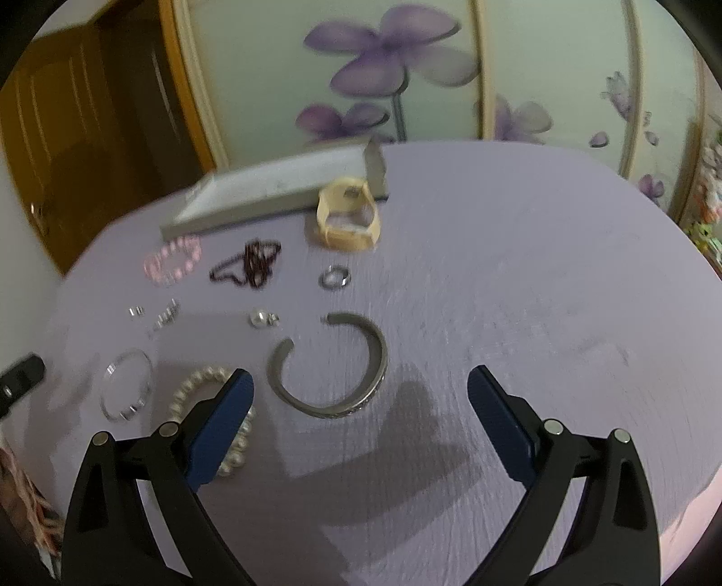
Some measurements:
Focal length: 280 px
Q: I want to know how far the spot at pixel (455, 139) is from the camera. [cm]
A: Somewhere near 72.5cm.
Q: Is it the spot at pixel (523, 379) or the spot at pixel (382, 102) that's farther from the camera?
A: I'd go with the spot at pixel (382, 102).
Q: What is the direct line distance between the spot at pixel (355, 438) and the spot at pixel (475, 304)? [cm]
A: 11.3cm
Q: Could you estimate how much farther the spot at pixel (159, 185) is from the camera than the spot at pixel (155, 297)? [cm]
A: Roughly 128.6cm.
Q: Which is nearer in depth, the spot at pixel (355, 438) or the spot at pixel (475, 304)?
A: That's the spot at pixel (355, 438).
